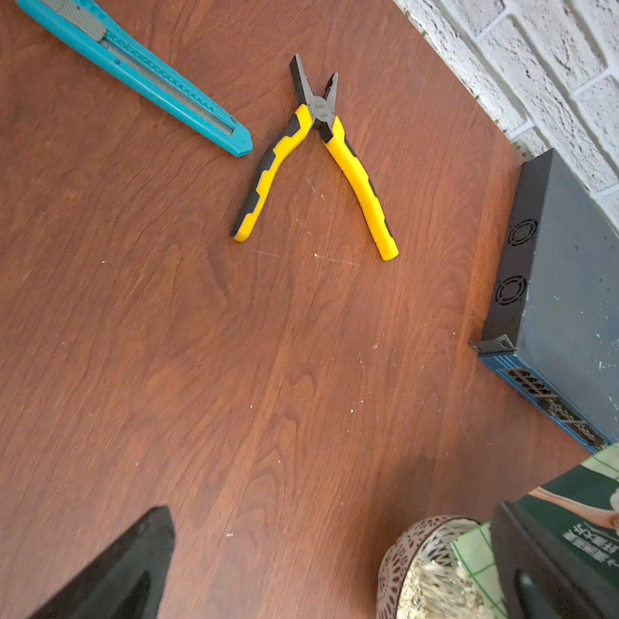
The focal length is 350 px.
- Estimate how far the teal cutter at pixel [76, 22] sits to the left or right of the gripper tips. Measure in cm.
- Left by 15.3 centimeters.
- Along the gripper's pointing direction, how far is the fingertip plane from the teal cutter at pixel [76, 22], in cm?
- 19.5 centimeters.
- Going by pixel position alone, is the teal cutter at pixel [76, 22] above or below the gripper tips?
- Above.
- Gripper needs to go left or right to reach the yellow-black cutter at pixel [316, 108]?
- Left.
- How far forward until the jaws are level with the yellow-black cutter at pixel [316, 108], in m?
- 0.268 meters.
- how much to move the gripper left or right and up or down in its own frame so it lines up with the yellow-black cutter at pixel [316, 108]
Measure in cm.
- Left by 1.5 centimeters, up by 10.4 centimeters.
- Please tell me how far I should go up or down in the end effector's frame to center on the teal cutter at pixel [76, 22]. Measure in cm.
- Up by 14.2 centimeters.
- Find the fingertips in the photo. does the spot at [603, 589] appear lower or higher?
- Lower.
